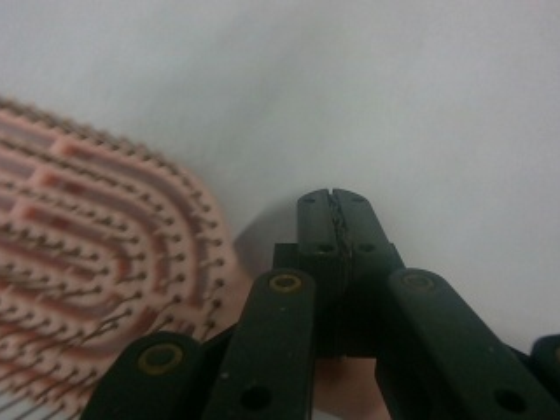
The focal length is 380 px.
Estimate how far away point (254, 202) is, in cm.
11.6
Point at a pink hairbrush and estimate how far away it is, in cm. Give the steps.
Pixel: (79, 254)
Edge pixels: (14, 394), (102, 131)
Size in the image = √((102 − 14)² + (394 − 131)²) = 277 px
Real size ≈ 7.9 cm
Distance = focal length × real size ÷ size in the image = 380 × 7.9 ÷ 277 = 10.8 cm
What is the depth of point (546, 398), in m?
0.046
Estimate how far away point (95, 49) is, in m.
0.119
